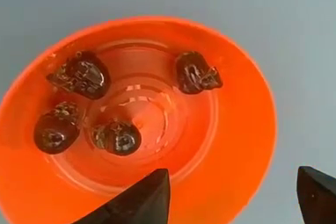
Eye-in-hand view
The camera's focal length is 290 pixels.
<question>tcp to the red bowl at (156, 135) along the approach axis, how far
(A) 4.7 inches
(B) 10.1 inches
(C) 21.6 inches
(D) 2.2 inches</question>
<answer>D</answer>
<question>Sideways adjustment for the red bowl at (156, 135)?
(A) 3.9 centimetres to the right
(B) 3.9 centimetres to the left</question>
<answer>B</answer>
